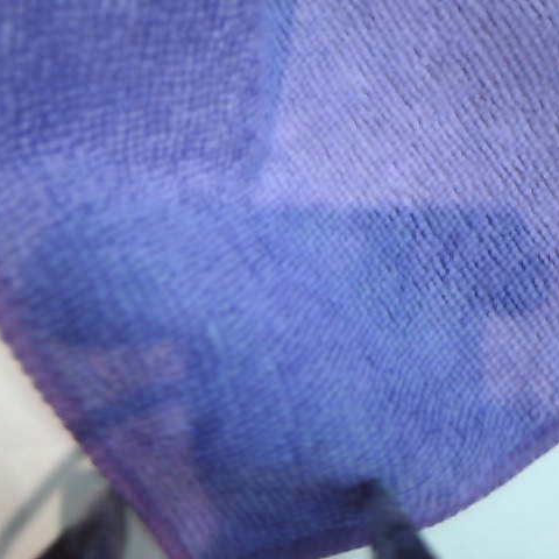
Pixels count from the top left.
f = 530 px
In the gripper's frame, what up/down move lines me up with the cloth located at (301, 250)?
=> Up 0.027 m.
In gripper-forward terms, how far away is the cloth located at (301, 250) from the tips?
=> 0.039 m.
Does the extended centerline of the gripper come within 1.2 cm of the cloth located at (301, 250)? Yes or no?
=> No.
